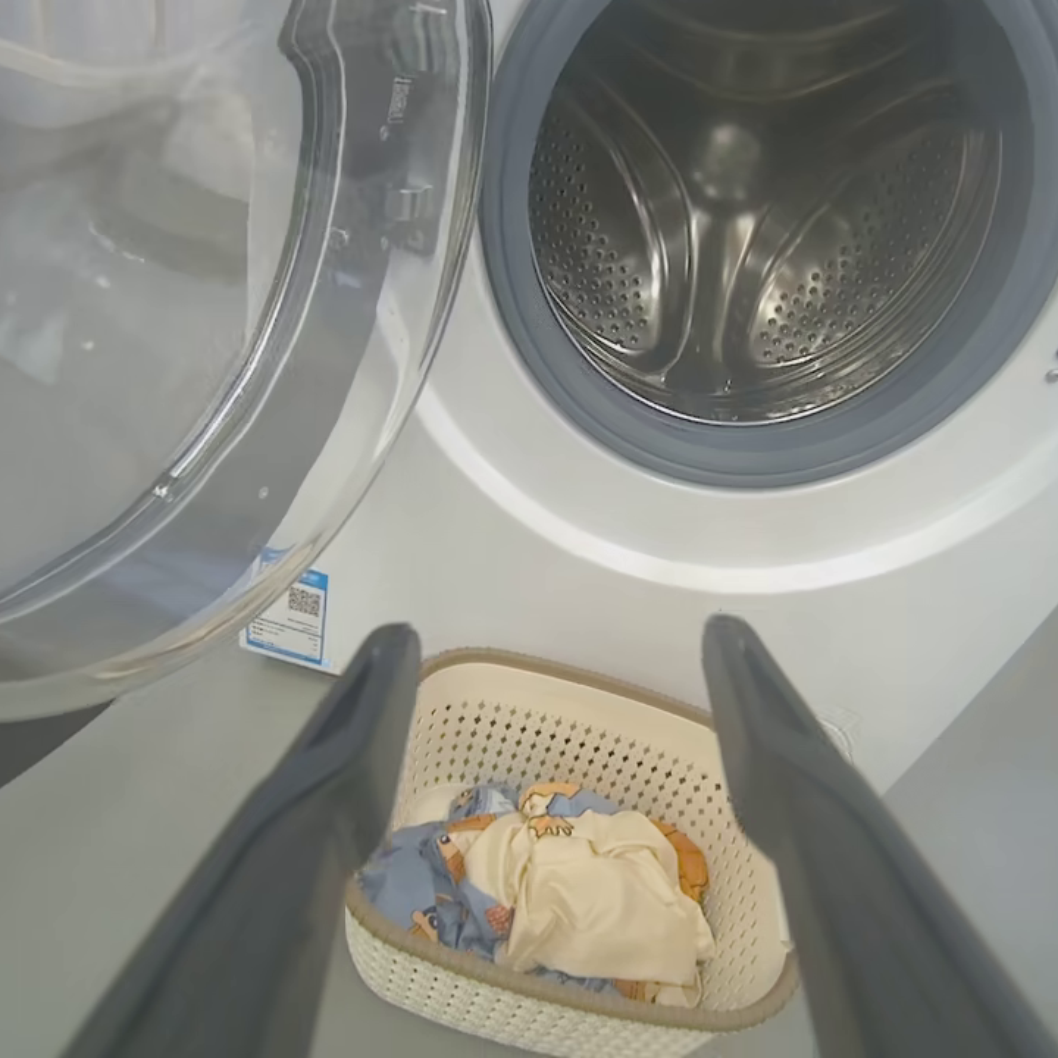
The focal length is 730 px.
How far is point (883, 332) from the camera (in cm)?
44.4
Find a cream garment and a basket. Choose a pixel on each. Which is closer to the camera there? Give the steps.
Cream garment: pixel (584, 876), depth ≈ 45.7 cm
Basket: pixel (525, 722), depth ≈ 55.4 cm
Compare the depths: 45.7 < 55.4
Closer: cream garment
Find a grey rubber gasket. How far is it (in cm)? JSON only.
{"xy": [805, 450], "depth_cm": 46.2}
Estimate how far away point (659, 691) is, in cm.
57.4
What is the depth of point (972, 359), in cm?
41.9
